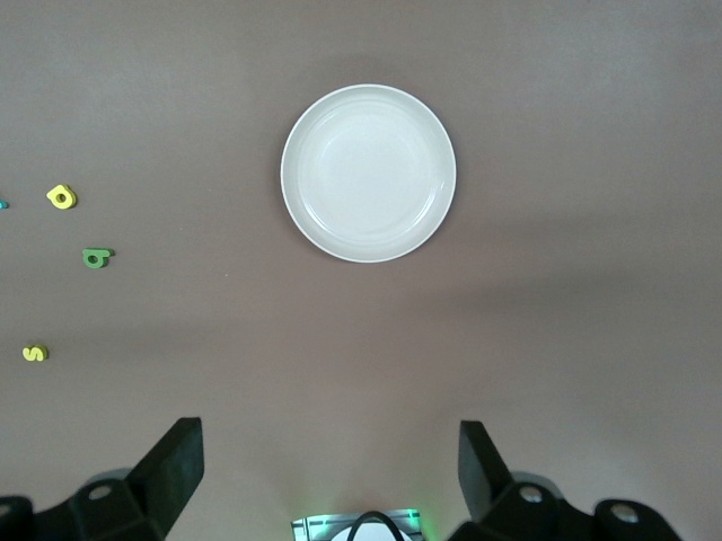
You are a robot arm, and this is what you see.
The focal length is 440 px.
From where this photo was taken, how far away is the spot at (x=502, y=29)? around 472 millimeters
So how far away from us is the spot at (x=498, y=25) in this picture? around 470 millimeters
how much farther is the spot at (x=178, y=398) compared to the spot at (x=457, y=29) around 123 millimeters
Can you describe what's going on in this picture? A camera looks down at a plain grey-brown surface with a round white plate on it and a few small, colourful letter-like pieces off to the left. Two black gripper-like parts reach in from the bottom corners, with a shiny object with greenish reflections and a black curved piece between them.
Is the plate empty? Yes, there is nothing on the plate.
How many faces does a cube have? A cube has six faces.
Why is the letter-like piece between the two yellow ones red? It's green, not red.
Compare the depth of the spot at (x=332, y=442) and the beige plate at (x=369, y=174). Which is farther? the spot at (x=332, y=442)
